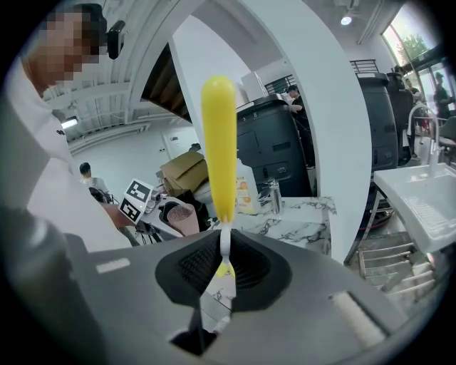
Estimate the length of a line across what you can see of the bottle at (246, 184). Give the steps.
Real size ≈ 22.6 cm
Edge pixels: (245, 165), (249, 213)
Apparent size = √((249 - 245)² + (213 - 165)²) = 48 px
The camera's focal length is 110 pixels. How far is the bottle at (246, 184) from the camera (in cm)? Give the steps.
Depth = focal length × real size / apparent size = 110 × 22.6 / 48 = 51.8 cm
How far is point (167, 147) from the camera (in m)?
3.231
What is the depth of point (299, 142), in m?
0.632
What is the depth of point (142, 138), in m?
2.683
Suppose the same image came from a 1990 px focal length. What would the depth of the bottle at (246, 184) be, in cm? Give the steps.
Depth = focal length × real size / apparent size = 1990 × 22.6 / 48 = 937.0 cm
